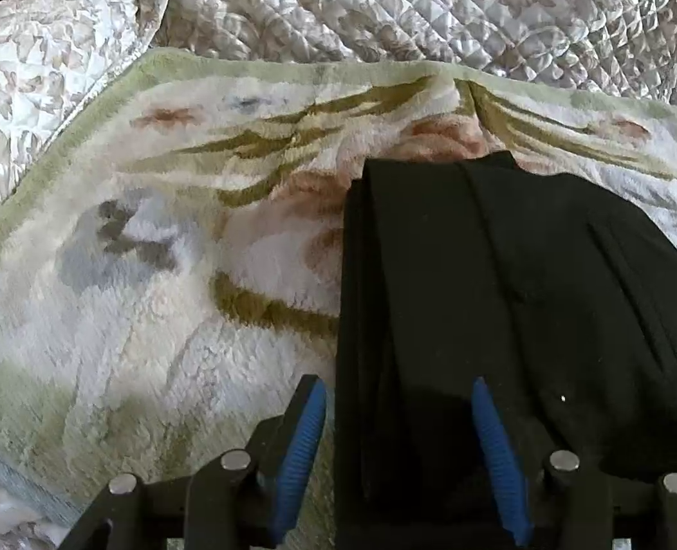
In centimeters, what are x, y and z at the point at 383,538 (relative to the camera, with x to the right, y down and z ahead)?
(1.1, 8.1, 10.2)

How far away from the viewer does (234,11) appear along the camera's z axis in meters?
0.418

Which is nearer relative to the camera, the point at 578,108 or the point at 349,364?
the point at 349,364

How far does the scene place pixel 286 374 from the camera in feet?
0.523

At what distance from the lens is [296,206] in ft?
0.813

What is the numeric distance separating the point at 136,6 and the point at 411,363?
0.555 metres

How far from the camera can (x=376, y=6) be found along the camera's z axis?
16.18 inches

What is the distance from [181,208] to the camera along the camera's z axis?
0.773ft

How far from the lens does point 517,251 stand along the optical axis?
0.163m

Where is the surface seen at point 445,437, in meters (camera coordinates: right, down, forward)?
(0.033, 0.052, 0.115)

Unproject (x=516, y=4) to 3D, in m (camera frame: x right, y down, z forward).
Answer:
(0.220, -0.363, 0.394)

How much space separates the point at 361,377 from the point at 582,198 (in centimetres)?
16.3

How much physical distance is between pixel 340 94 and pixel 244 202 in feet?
0.611

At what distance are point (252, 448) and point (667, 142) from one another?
52.3 cm

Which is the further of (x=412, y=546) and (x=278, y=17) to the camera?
(x=278, y=17)

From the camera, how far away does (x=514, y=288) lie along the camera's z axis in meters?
0.150

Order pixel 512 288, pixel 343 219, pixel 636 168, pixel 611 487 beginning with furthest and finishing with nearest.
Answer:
pixel 636 168 → pixel 343 219 → pixel 512 288 → pixel 611 487

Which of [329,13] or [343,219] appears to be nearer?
[343,219]

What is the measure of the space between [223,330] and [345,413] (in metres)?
0.072

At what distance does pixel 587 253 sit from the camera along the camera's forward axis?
0.165m

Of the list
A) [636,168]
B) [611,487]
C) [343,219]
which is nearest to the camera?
[611,487]

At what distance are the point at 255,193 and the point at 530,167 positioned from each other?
20.7 centimetres

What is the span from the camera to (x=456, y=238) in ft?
0.554
